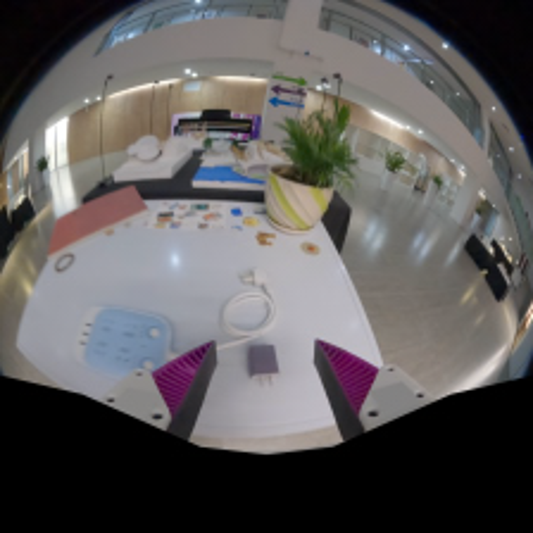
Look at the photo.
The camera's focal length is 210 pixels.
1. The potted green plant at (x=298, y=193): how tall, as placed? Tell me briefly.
The potted green plant at (x=298, y=193) stands 13.2 inches high.
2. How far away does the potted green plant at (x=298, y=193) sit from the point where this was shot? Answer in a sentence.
From the viewpoint of this photo, the potted green plant at (x=298, y=193) is 17.6 inches away.
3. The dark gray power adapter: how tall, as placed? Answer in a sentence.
The dark gray power adapter rises 0.9 inches from the table.
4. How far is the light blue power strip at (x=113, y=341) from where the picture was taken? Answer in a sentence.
The estimated depth of the light blue power strip at (x=113, y=341) from the camera is 8.8 inches.
